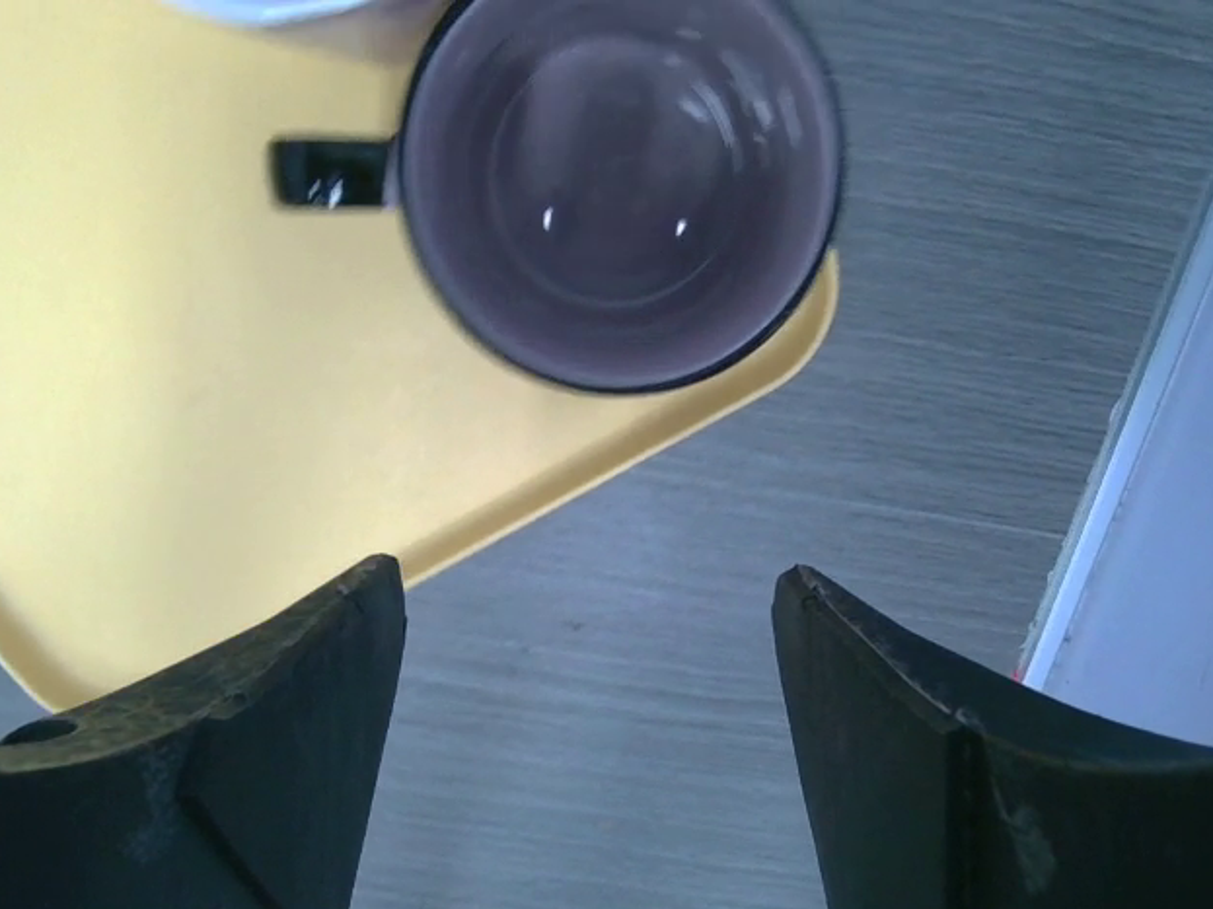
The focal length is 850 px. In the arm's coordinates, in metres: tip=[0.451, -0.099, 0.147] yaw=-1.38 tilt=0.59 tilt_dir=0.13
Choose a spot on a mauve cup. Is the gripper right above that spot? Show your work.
Mauve cup: at (622, 185)
Where the gripper would land: (578, 422)
Error right in the picture ≈ 0.014 m
Error up in the picture ≈ 0.072 m
Picture right, in the arm's axes = (cos(yaw), sin(yaw)) = (cos(-1.38), sin(-1.38)) = (0.190, -0.982)
Picture up, in the arm's axes = (-sin(yaw), cos(yaw)) = (0.982, 0.190)
Move = error right * picture right + error up * picture up = 0.014 * (0.190, -0.982) + 0.072 * (0.982, 0.190) = (0.073, 0.000) m
Goal = tip + move = (0.451, -0.099) + (0.073, 0.000) = (0.524, -0.099) m
Distance to move = sqrt(0.073^2 + 0.000^2) = 0.073 m
Lined up (within 0.02 m)? 0.073 >= 0.02, so no
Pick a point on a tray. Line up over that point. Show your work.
Tray: at (82, 390)
Where the gripper would land: (578, 422)
Error right in the picture ≈ -0.159 m
Error up in the picture ≈ 0.011 m
Picture right, in the arm's axes = (cos(yaw), sin(yaw)) = (cos(-1.38), sin(-1.38)) = (0.190, -0.982)
Picture up, in the arm's axes = (-sin(yaw), cos(yaw)) = (0.982, 0.190)
Move = error right * picture right + error up * picture up = -0.159 * (0.190, -0.982) + 0.011 * (0.982, 0.190) = (-0.019, 0.158) m
Goal = tip + move = (0.451, -0.099) + (-0.019, 0.158) = (0.432, 0.059) m
Distance to move = sqrt((-0.019)^2 + 0.158^2) = 0.159 m
Lined up before the move (within 0.02 m)? 0.159 >= 0.02, so no
